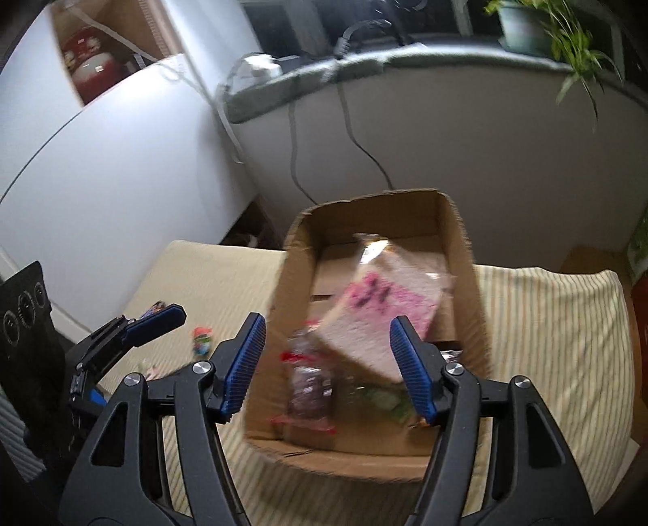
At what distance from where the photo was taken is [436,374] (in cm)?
7.3

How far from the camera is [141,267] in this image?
0.462 meters

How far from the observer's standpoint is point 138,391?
54mm

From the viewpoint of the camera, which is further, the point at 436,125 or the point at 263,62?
the point at 263,62

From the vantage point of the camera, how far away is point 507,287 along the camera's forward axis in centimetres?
20.8

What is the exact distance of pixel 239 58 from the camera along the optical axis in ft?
1.847

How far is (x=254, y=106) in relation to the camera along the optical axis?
51.0 cm

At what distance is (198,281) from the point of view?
373 millimetres

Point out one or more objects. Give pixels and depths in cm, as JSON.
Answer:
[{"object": "box", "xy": [296, 259], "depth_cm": 27.0}, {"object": "bread", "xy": [385, 308], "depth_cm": 18.6}]

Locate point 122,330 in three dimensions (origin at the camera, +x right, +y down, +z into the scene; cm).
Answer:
(-15.4, 5.7, 13.7)

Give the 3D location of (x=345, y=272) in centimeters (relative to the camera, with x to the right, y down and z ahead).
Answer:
(2.3, 1.9, 29.0)

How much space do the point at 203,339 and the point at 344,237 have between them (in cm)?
22.1

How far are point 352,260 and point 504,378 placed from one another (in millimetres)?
214

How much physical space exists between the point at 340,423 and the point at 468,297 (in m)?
0.152

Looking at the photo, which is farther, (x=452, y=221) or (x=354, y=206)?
(x=354, y=206)

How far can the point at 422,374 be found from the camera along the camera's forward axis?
75 mm

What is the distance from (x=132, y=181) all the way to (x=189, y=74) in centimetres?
32.0

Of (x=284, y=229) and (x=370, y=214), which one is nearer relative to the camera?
(x=370, y=214)
